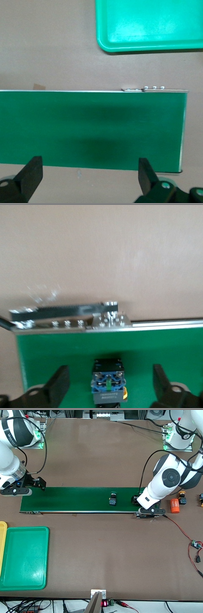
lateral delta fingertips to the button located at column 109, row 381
left: 0.4 cm
